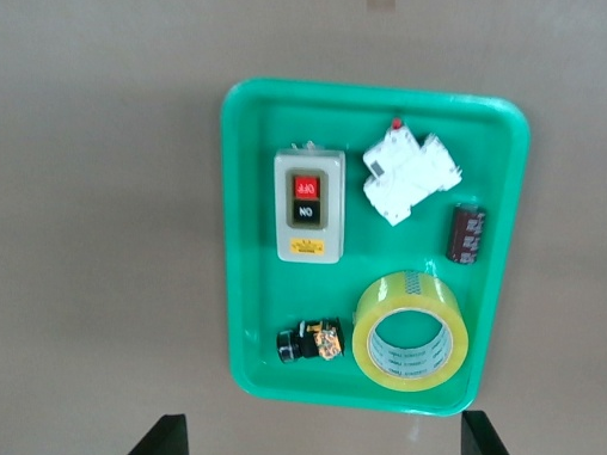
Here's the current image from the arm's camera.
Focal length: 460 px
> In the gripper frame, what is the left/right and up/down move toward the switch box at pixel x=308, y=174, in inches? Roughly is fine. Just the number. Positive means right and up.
[-1, 4]
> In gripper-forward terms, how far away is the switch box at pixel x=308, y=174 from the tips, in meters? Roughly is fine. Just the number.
0.23
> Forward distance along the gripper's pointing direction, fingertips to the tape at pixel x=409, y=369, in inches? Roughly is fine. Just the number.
12
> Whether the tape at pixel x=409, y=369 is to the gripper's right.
yes
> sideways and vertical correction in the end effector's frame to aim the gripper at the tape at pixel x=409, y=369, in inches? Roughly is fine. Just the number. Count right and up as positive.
[2, -4]
